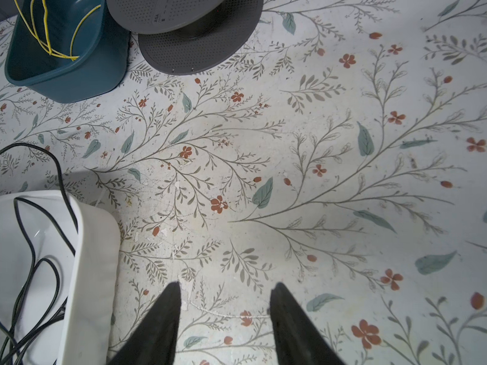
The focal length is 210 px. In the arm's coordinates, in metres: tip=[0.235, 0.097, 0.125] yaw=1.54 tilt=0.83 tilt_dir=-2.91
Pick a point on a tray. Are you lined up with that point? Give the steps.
Tray: pixel (89, 267)
Spot straight below the gripper: (256, 271)
Error right in the image ≈ -0.135 m
Error up in the image ≈ 0.006 m
Image right, in the arm's axes = (cos(yaw), sin(yaw)) = (cos(1.54), sin(1.54)) = (0.031, 1.000)
Image up, in the arm's axes = (-sin(yaw), cos(yaw)) = (-1.000, 0.031)
Move = error right × image right + error up × image up = -0.135 × (0.031, 1.000) + 0.006 × (-1.000, 0.031) = (-0.010, -0.135) m
Goal = tip + move = (0.235, 0.097) + (-0.010, -0.135) = (0.225, -0.038) m
Length of the move = √((-0.010)² + (-0.135)²) = 0.135 m
Lined up (within 0.02 m)? 0.135 ≥ 0.02, so no
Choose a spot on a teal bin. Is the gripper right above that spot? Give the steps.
Teal bin: pixel (70, 81)
Spot straight below the gripper: (256, 271)
Error right in the image ≈ -0.229 m
Error up in the image ≈ 0.221 m
Image right, in the arm's axes = (cos(yaw), sin(yaw)) = (cos(1.54), sin(1.54)) = (0.031, 1.000)
Image up, in the arm's axes = (-sin(yaw), cos(yaw)) = (-1.000, 0.031)
Move = error right × image right + error up × image up = -0.229 × (0.031, 1.000) + 0.221 × (-1.000, 0.031) = (-0.228, -0.222) m
Goal = tip + move = (0.235, 0.097) + (-0.228, -0.222) = (0.007, -0.125) m
Length of the move = √((-0.228)² + (-0.222)²) = 0.318 m
Lined up (within 0.02 m)? 0.318 ≥ 0.02, so no
